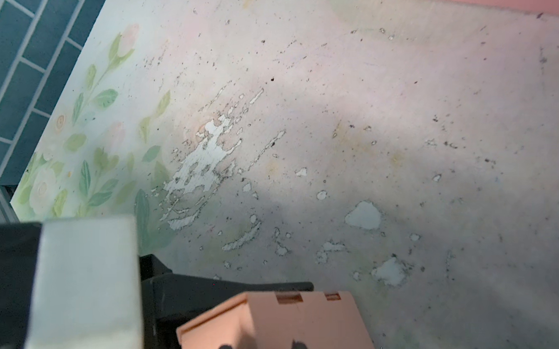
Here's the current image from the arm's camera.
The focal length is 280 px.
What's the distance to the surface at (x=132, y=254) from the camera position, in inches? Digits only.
2.5
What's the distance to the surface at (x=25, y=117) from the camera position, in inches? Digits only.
17.9
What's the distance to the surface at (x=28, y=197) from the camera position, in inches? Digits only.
15.7
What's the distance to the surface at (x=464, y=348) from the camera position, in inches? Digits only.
5.9
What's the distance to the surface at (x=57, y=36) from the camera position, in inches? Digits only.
17.9
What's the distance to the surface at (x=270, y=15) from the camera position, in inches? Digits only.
10.8
